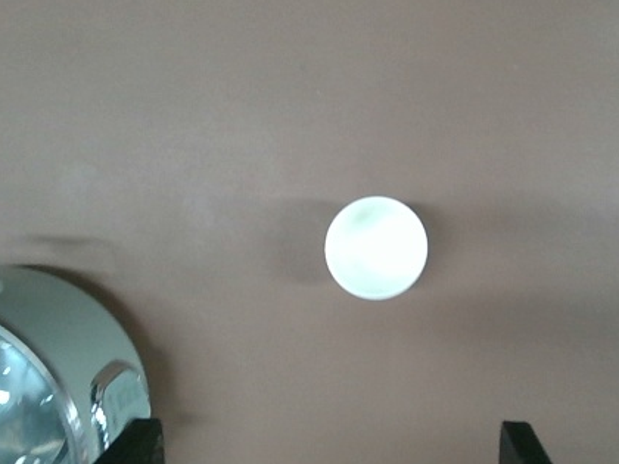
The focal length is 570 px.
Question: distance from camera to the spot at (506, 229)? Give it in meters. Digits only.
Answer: 0.503

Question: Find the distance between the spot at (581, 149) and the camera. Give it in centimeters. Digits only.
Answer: 49.4

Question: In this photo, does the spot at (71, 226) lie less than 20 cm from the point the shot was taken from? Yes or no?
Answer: No.

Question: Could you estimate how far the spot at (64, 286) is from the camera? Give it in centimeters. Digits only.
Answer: 49.9

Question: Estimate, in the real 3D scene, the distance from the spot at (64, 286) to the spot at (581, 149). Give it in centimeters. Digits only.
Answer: 46.5

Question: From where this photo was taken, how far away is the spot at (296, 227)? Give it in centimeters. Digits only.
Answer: 52.1

